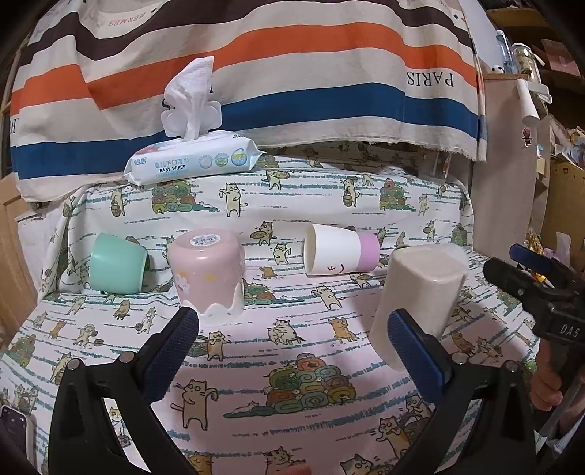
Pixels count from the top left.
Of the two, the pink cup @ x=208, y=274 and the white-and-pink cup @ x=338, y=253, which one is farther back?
The white-and-pink cup
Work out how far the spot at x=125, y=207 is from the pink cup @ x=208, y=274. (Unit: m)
Around 0.220 metres
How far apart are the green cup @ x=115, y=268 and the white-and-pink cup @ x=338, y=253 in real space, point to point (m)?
Around 0.327 metres
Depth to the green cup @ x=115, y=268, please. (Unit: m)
Around 0.251 metres
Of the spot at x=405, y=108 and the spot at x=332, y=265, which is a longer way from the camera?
The spot at x=405, y=108
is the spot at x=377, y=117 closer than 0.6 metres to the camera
Yep
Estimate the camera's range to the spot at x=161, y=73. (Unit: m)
Around 0.247 metres
